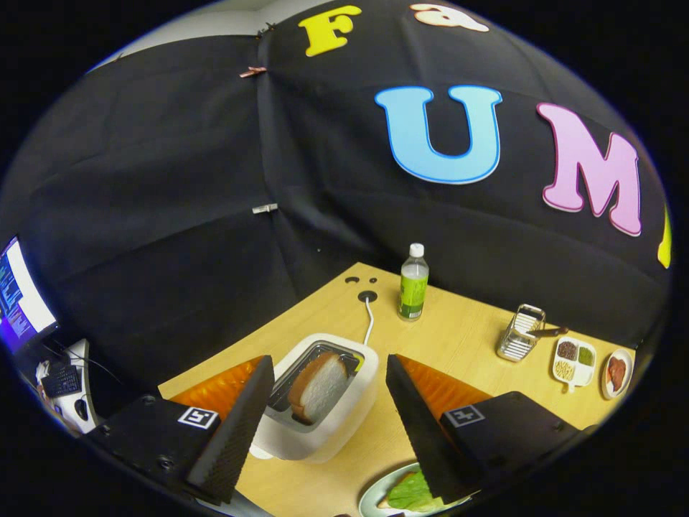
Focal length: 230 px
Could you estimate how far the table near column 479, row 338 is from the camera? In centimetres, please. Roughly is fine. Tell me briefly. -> The camera sees the table near column 479, row 338 at a depth of 43 centimetres.
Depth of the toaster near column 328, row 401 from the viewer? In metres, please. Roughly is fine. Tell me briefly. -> The camera is separated from the toaster near column 328, row 401 by 0.21 metres.
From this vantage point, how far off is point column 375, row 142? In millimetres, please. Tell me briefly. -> Measured from the camera, point column 375, row 142 is 582 millimetres away.
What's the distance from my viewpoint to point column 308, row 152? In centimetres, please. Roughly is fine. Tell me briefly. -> Relative to the camera, point column 308, row 152 sits at a depth of 74 centimetres.
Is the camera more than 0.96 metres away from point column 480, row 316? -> no
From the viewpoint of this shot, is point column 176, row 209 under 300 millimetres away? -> no
